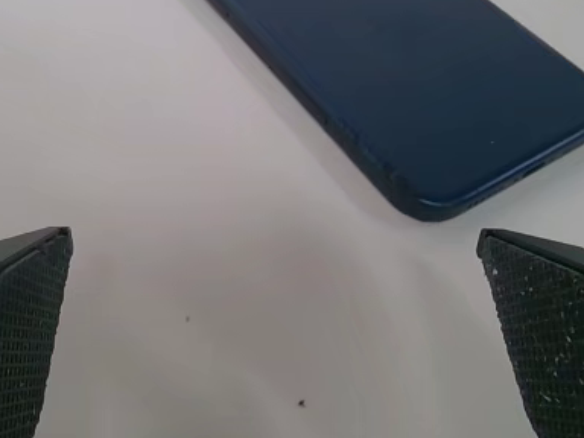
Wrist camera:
> Which one's nearer, pixel (575,283) or pixel (444,227)? Answer in JSON.
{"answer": "pixel (575,283)"}
> How much distance lies between pixel (548,58) and pixel (215,349), point to point (mm)? A rough figure will do. Answer in JSON.
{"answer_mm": 124}
> the depth at pixel (298,394) (mm)? A rough figure will do. Answer in JSON.
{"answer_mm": 120}
> What is the distance between pixel (218,428) and pixel (298,394), measured point to point (mm)? A rough figure will do. Answer in JSON.
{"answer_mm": 17}
> Out of pixel (548,58) and pixel (218,428), which one is the farther away? Answer in JSON.
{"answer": "pixel (548,58)"}
> How far does pixel (215,349) lie from the point of view of this shot (mm)? A rough figure will do. Answer in JSON.
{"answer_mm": 123}
> Compute the depth of pixel (558,78) in camera coordinates. Answer in mm. A rough figure will do. Answer in JSON.
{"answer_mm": 170}
